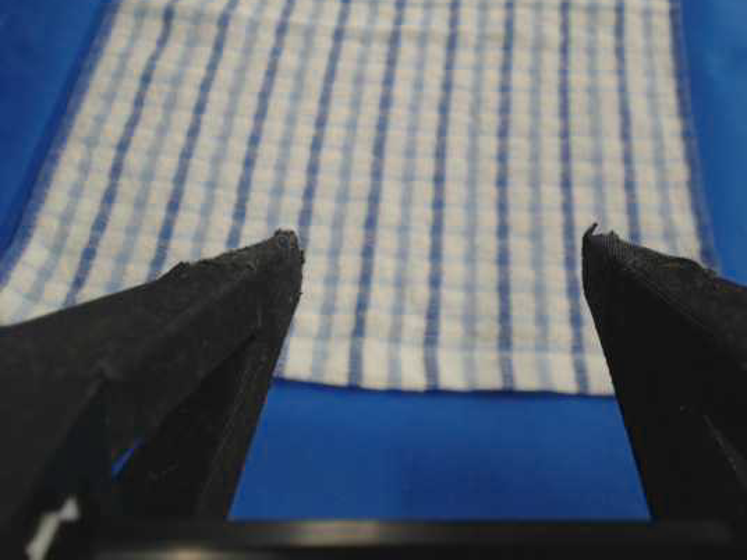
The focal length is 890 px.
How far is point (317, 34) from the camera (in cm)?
40.7
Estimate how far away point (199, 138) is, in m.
0.37
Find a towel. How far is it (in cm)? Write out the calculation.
Pixel: (428, 82)
Edges: (53, 142), (693, 142)
Apparent span = 693 - 53 = 640 px
Actual span ≈ 26.7 cm
Depth = focal length · actual span / apparent span = 890 · 26.7 / 640 = 37.1 cm
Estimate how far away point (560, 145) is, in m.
0.37
